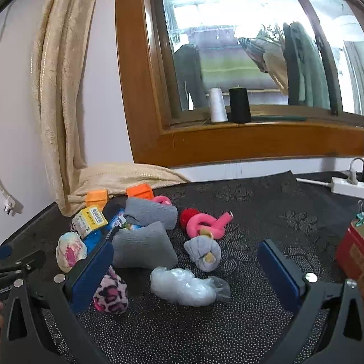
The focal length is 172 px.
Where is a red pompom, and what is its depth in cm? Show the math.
Position in the image: (186, 215)
Edges: (180, 225), (193, 208)
Apparent size = √((193 − 180)² + (225 − 208)²) = 21 px
Physical size ≈ 3.7 cm
Depth = focal length × physical size / apparent size = 172 × 3.7 / 21 = 30.3 cm
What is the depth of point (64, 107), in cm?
36.0
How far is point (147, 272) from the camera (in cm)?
21.9
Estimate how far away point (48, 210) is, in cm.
48.6
